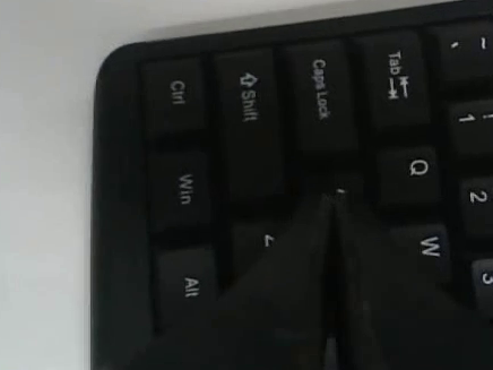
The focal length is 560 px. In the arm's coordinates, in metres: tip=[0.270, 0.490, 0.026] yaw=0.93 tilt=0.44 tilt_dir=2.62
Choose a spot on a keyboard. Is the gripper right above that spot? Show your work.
Keyboard: pixel (478, 117)
Where the gripper would land: (335, 238)
Gap right in the image ≈ 0.035 m
Gap up in the image ≈ 0.034 m
Image right, in the arm's axes = (cos(yaw), sin(yaw)) = (cos(0.93), sin(0.93)) = (0.598, 0.802)
Image up, in the arm's axes = (-sin(yaw), cos(yaw)) = (-0.802, 0.598)
Move = gap right · image right + gap up · image up = 0.035 · (0.598, 0.802) + 0.034 · (-0.802, 0.598) = (-0.006, 0.048) m
Target = tip + move = (0.270, 0.490) + (-0.006, 0.048) = (0.264, 0.538) m
Distance to move = √((-0.006)² + 0.048²) = 0.048 m
Lined up (within 0.02 m)? 0.048 ≥ 0.02, so no
